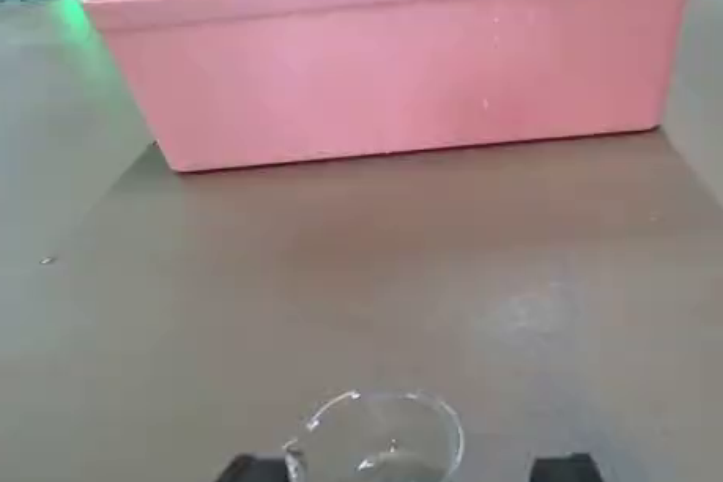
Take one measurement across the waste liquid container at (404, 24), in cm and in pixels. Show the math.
Real size ≈ 30.2 cm
Edge pixels: (116, 61), (683, 7)
Apparent size = √((683 - 116)² + (61 - 7)²) = 570 px
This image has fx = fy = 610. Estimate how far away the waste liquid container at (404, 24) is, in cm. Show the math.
Distance = focal length · real size / apparent size = 610 · 30.2 / 570 = 32.3 cm
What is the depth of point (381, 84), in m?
0.34
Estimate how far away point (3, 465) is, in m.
0.20
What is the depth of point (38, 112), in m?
0.50
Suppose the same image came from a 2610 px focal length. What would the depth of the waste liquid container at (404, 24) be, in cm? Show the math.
Distance = focal length · real size / apparent size = 2610 · 30.2 / 570 = 138.3 cm
